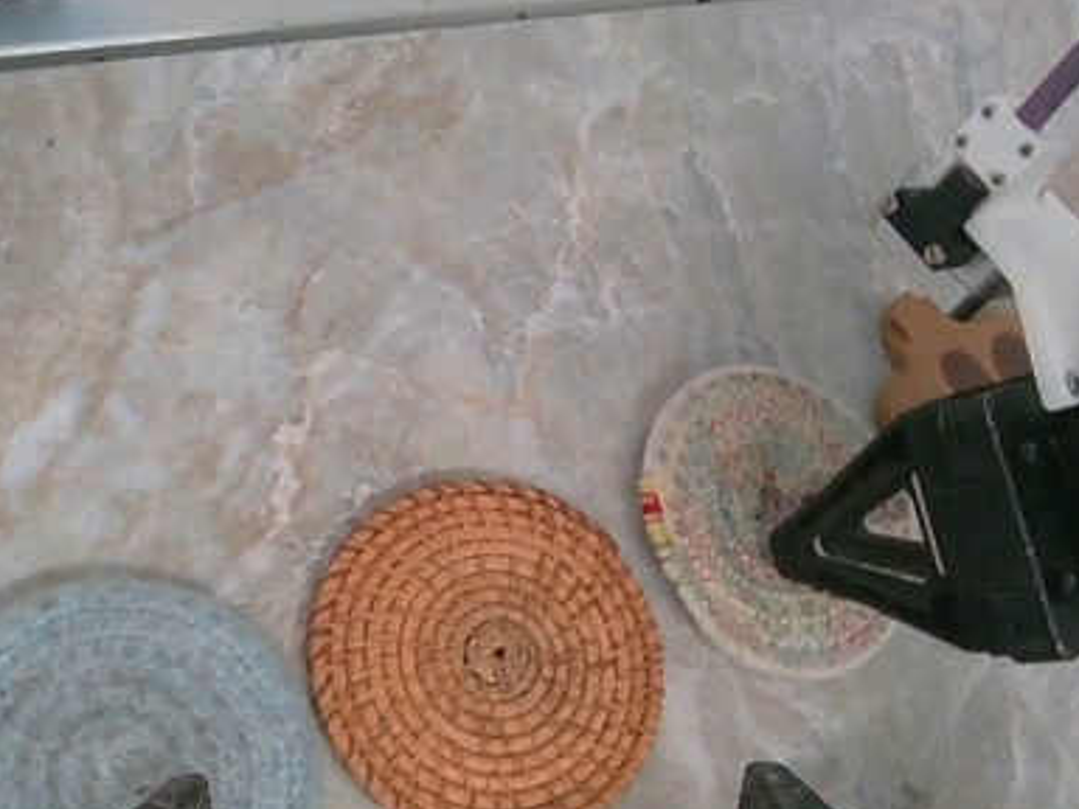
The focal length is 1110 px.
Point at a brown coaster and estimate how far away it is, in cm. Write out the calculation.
Position in the image: (484, 647)
Edge pixels: (313, 667), (661, 667)
Apparent size = 661 - 313 = 348 px
Actual size: about 10.5 cm
Depth = focal length * actual size / apparent size = 1110 * 10.5 / 348 = 33.5 cm
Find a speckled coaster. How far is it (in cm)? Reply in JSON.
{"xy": [105, 683], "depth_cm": 28.1}
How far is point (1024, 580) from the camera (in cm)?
25.3
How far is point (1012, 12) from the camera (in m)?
0.526
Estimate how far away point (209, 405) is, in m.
0.325
